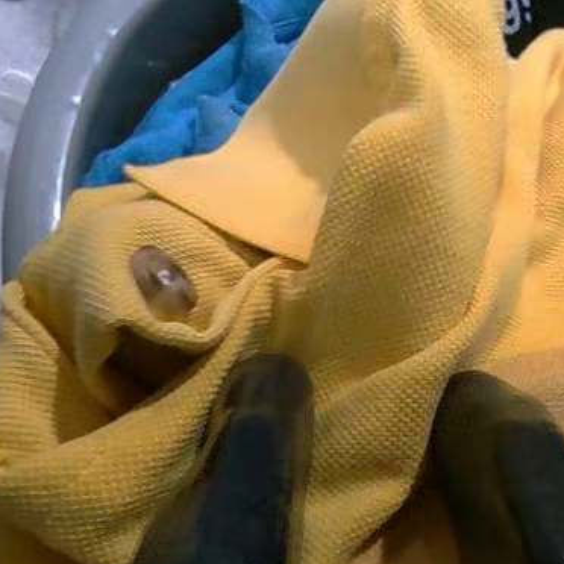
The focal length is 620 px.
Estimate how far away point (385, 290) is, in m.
0.09
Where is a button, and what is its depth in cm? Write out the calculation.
Pixel: (167, 290)
Edge pixels: (144, 247), (184, 319)
Apparent span = sqrt((184 - 144)^2 + (319 - 247)^2) = 82 px
Physical span: about 1.4 cm
Distance from the camera = focal length * physical span / apparent span = 620 * 1.4 / 82 = 10.6 cm
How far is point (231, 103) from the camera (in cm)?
18.0
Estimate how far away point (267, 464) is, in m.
0.07
